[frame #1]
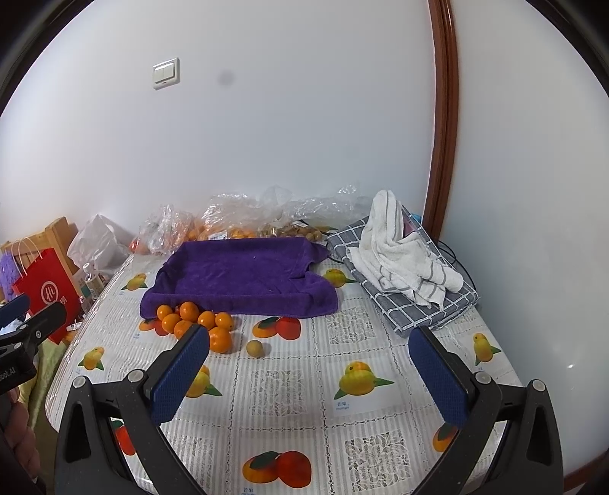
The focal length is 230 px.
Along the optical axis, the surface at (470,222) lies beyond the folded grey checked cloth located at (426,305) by thirteen centimetres.
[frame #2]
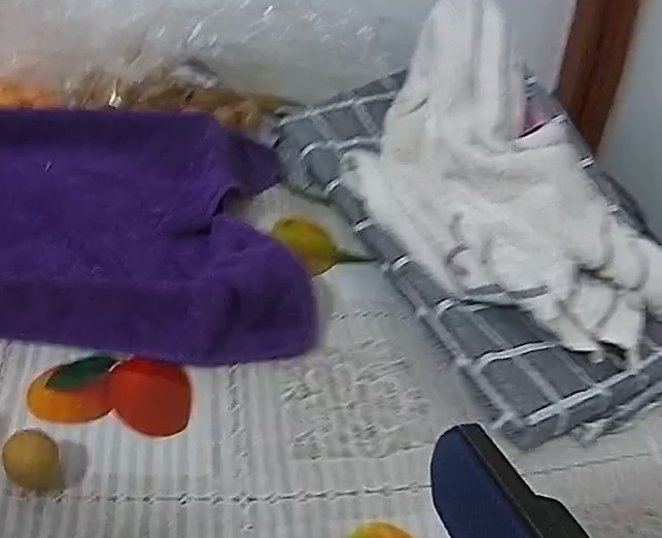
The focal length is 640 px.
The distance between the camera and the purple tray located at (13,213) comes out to thirty-nine centimetres.
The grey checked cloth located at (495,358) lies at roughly thirty-three centimetres from the camera.
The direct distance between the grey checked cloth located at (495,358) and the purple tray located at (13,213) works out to thirty-two centimetres.
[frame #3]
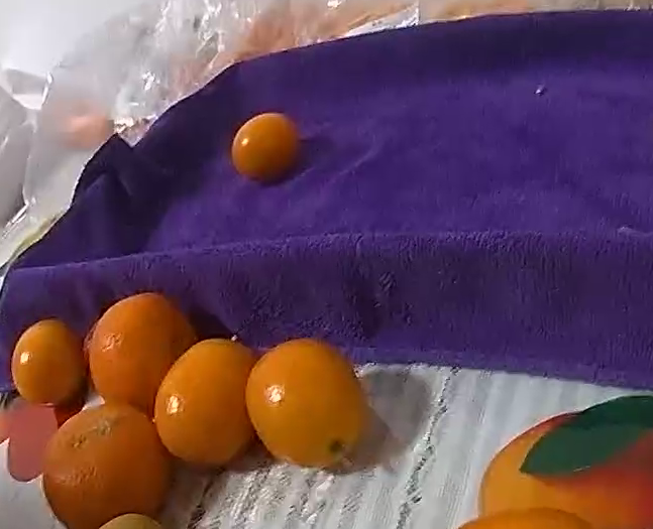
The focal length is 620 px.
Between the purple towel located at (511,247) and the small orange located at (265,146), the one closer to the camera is the purple towel.
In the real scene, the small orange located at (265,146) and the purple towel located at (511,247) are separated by seventeen centimetres, point to point.
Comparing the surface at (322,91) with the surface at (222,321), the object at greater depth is the surface at (322,91).
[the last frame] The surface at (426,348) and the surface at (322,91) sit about twenty-three centimetres from each other.
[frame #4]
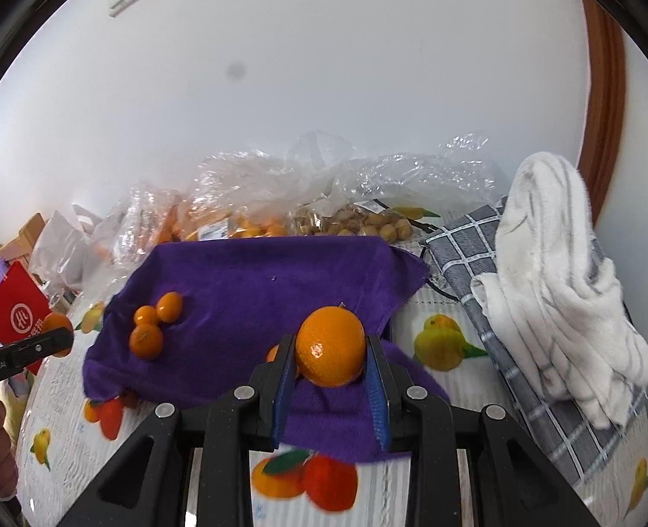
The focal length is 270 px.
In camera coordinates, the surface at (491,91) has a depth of twenty-seven centimetres.
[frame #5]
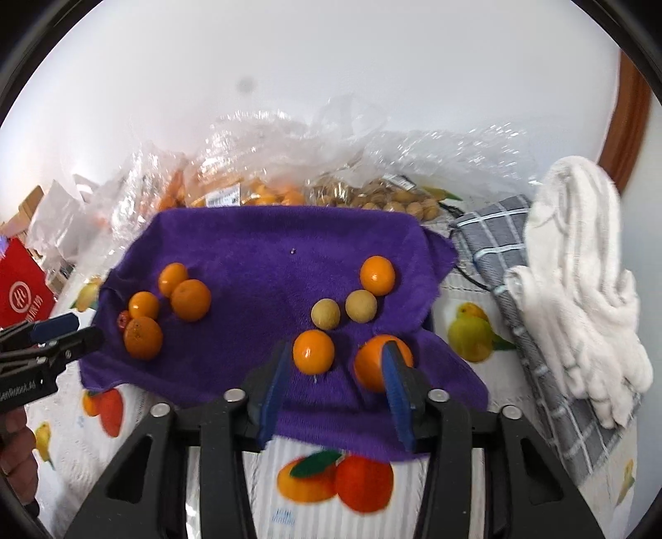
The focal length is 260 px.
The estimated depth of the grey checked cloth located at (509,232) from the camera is twenty-three centimetres.
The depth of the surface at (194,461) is fourteen centimetres.
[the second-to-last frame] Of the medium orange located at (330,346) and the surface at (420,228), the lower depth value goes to the medium orange located at (330,346).
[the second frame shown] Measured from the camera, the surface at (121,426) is twenty-nine centimetres away.
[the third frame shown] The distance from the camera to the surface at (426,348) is seventeen centimetres.
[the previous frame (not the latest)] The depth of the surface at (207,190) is thirty-six centimetres.
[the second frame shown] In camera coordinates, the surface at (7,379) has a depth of twenty-nine centimetres.
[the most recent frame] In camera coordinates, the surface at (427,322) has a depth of nineteen centimetres.
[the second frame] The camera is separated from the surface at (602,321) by thirty-six centimetres.
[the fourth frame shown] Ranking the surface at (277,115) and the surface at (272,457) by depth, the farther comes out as the surface at (277,115).
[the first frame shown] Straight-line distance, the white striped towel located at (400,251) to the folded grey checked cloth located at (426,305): eleven centimetres.
